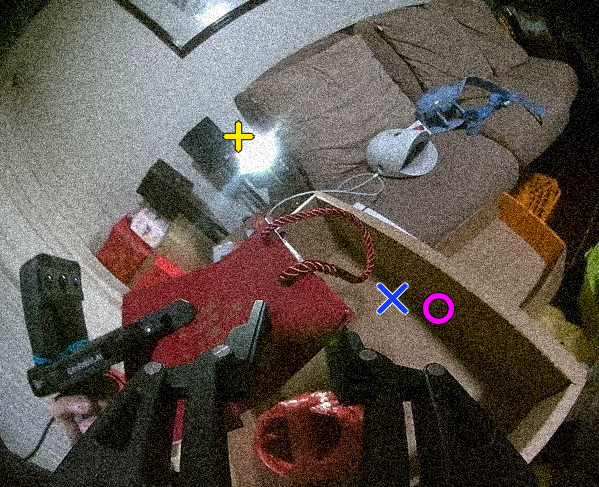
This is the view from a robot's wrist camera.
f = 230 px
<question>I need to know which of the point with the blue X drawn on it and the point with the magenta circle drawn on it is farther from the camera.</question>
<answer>the point with the blue X drawn on it</answer>
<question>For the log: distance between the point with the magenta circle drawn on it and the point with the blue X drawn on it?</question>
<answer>0.077 metres</answer>
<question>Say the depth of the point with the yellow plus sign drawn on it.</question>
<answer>1.056 metres</answer>
